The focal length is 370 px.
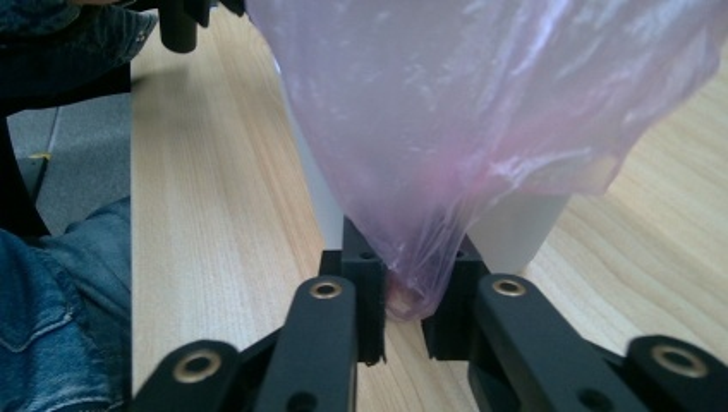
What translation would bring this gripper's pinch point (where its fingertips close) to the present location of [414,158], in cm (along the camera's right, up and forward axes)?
(0.3, 1.8, -2.3)

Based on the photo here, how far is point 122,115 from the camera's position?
1433 mm

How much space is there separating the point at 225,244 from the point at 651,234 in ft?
0.770

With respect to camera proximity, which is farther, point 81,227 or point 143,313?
point 81,227

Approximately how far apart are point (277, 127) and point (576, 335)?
0.253 m

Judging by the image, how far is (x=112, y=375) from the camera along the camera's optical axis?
0.667 ft

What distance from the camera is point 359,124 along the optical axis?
9.0 cm

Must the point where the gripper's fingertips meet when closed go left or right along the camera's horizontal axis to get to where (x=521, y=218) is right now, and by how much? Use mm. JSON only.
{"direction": "right", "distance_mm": 53}

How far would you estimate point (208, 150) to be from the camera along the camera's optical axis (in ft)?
0.867

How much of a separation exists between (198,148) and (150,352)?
14.7cm

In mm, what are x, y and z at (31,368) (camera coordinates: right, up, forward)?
(-161, -79, 180)

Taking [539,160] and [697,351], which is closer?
[697,351]

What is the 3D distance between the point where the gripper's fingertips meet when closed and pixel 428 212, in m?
0.026

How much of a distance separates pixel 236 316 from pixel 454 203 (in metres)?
0.135

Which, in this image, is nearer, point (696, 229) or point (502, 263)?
point (502, 263)

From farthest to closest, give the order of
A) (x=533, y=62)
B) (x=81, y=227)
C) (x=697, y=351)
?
1. (x=81, y=227)
2. (x=533, y=62)
3. (x=697, y=351)

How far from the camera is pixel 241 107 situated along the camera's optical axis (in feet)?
0.983

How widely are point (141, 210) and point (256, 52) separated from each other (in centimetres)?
20.6

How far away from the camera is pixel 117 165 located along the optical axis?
123.4 centimetres

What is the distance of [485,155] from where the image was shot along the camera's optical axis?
88 mm

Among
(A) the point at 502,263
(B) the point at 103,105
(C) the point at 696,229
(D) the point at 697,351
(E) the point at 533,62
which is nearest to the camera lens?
(D) the point at 697,351

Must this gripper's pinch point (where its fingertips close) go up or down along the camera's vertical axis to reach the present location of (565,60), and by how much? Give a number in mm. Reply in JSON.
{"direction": "up", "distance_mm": 40}

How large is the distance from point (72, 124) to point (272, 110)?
1.525 m

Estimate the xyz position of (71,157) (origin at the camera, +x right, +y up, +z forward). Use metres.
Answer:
(-1.004, 0.167, 1.273)

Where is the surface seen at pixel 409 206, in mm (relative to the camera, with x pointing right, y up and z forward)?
(11, 0, 89)

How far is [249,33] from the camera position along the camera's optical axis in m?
0.393

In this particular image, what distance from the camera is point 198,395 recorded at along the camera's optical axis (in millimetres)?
51
